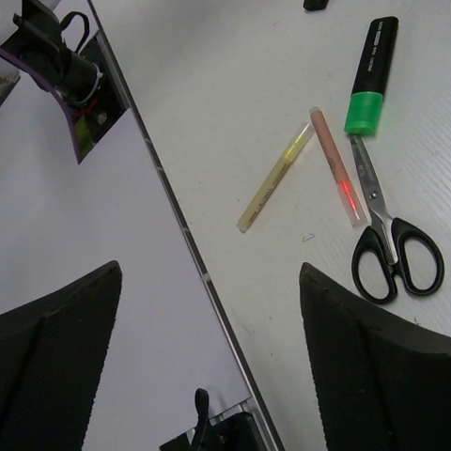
Q: How far does the scissors at (x=384, y=239) sit from the gripper fingertips?
A: 189 millimetres.
Q: How far does the green-capped highlighter at (x=369, y=84) sit from the gripper fingertips?
A: 247 millimetres.
